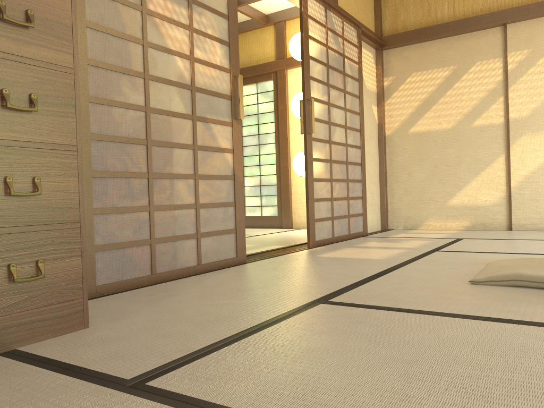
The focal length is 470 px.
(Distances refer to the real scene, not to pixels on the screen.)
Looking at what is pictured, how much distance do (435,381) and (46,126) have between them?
140cm

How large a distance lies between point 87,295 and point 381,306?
111cm

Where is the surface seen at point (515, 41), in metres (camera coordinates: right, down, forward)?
(2.61, -1.74, 5.04)

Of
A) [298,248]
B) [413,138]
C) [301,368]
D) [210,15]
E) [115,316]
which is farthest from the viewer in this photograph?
[413,138]

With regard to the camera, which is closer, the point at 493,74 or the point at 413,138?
the point at 493,74

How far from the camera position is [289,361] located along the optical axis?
50.0 inches

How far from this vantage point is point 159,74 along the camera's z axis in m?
2.65

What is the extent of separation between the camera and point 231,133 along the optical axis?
3199mm

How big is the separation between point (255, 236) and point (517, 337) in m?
4.18

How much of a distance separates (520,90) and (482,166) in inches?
34.4

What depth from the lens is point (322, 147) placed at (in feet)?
14.2

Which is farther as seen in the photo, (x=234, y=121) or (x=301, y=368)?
(x=234, y=121)

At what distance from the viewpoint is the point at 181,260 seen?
2770mm

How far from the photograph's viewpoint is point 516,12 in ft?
16.3

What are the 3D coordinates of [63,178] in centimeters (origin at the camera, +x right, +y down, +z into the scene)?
(-71, -9, 161)

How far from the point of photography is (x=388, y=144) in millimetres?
5862

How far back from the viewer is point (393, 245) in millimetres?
3987

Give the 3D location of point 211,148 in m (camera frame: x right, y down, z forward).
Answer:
(-0.39, -0.35, 3.01)

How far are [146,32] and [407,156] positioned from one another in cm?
395

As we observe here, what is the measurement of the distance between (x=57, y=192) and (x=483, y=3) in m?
5.20

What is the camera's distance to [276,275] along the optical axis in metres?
2.66

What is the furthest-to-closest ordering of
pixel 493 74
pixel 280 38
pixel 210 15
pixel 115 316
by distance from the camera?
pixel 280 38 > pixel 493 74 > pixel 210 15 > pixel 115 316
